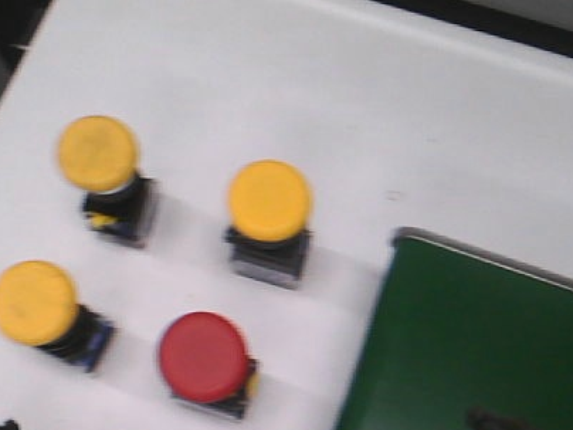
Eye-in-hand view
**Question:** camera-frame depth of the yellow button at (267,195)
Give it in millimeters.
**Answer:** Maybe 303 mm.

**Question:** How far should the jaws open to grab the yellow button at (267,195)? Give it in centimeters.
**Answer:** Probably around 3.6 cm.

